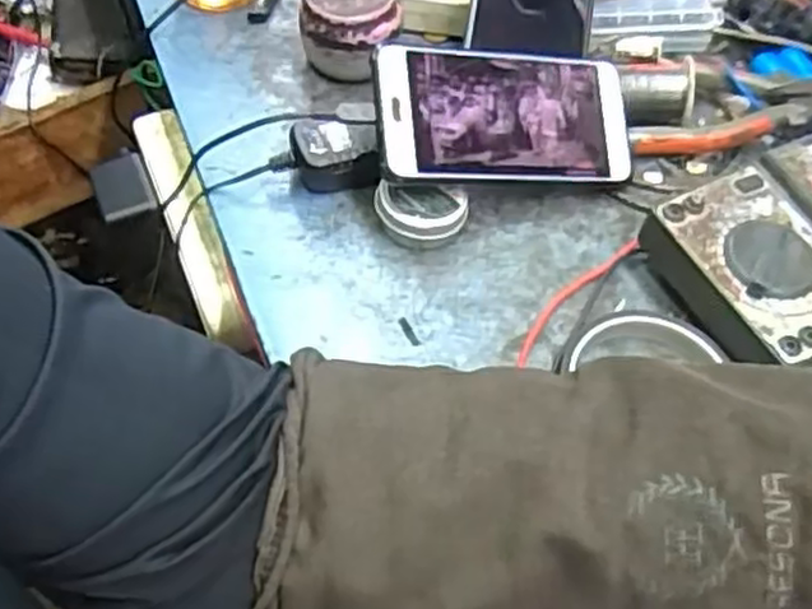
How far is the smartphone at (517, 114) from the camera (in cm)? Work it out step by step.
Opposite edges: (376, 114), (626, 117)
Real size across the view ~ 14.0 cm
Size in the image = sqrt((626 - 376)**2 + (117 - 114)**2) = 250 px
Focal length ~ 870 px
Distance from the camera = focal length * real size / size in the image = 870 * 14.0 / 250 = 48.7 cm
